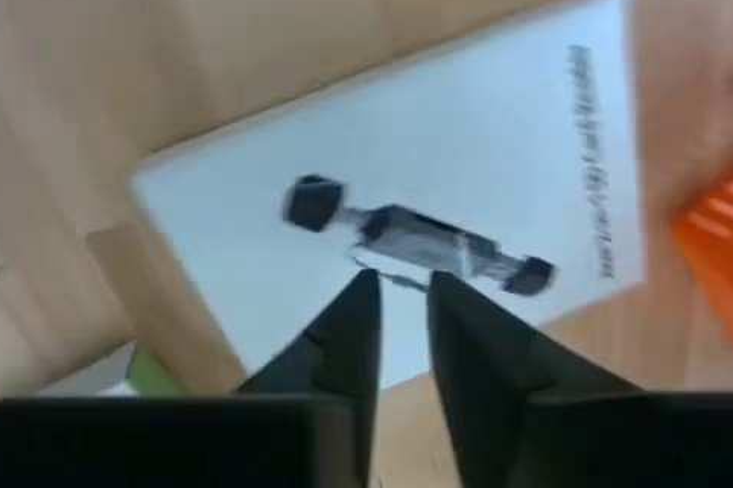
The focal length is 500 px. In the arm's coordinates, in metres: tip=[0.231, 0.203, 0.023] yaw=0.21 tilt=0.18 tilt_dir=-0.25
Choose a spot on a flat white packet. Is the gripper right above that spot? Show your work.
Flat white packet: at (444, 169)
Spot straight below the gripper: (389, 242)
Error right in the image ≈ 0.013 m
Error up in the image ≈ 0.020 m
Image right, in the arm's axes = (cos(yaw), sin(yaw)) = (cos(0.21), sin(0.21)) = (0.978, 0.208)
Image up, in the arm's axes = (-sin(yaw), cos(yaw)) = (-0.208, 0.978)
Move = error right × image right + error up × image up = 0.013 × (0.978, 0.208) + 0.020 × (-0.208, 0.978) = (0.009, 0.022) m
Goal = tip + move = (0.231, 0.203) + (0.009, 0.022) = (0.240, 0.225) m
Distance to move = √(0.009² + 0.022²) = 0.024 m
Lined up (within 0.02 m)? 0.024 ≥ 0.02, so no
